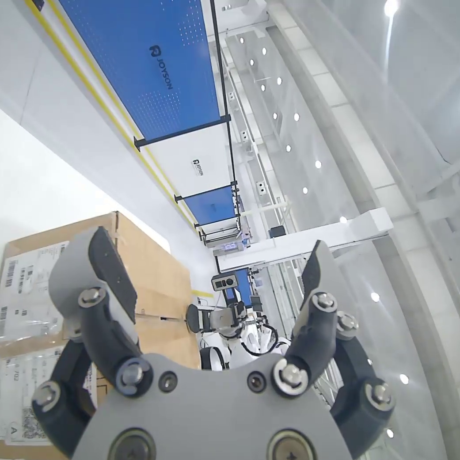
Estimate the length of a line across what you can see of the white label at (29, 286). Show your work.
Actual size ≈ 10.1 cm
Edge pixels: (26, 337), (32, 250)
Size in the image = √((32 - 26)² + (337 - 250)²) = 87 px
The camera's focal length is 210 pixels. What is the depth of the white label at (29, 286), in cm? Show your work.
Depth = focal length × actual size / size in the image = 210 × 10.1 / 87 = 24.4 cm
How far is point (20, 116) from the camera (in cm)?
101.0
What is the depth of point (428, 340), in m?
5.221
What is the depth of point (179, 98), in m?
2.091
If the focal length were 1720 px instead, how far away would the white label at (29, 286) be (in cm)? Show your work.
Depth = focal length × actual size / size in the image = 1720 × 10.1 / 87 = 199.7 cm
